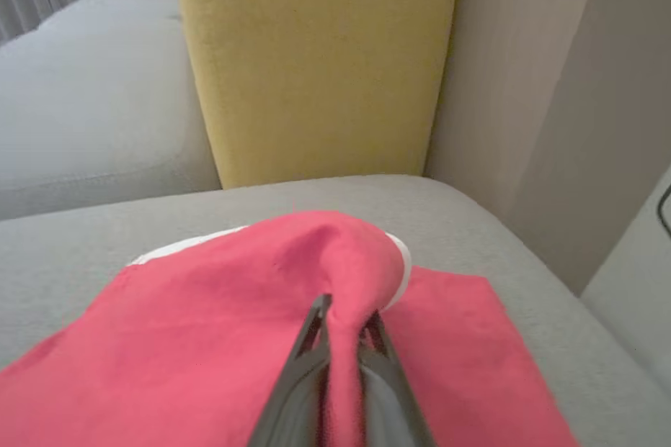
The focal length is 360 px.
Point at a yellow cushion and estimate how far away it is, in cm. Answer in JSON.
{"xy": [318, 59], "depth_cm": 40.7}
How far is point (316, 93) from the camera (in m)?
0.433
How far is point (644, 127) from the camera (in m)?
0.411
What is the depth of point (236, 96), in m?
0.415
